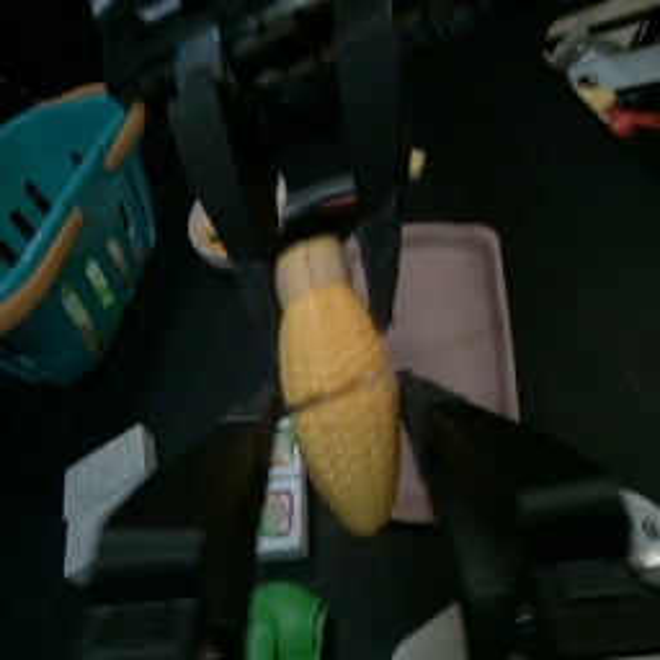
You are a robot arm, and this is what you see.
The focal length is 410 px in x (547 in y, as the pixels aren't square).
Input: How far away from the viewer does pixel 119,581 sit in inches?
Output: 2.7
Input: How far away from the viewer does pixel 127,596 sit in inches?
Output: 2.7
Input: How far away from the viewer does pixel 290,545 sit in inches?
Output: 11.2
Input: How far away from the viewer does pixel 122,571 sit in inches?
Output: 2.7
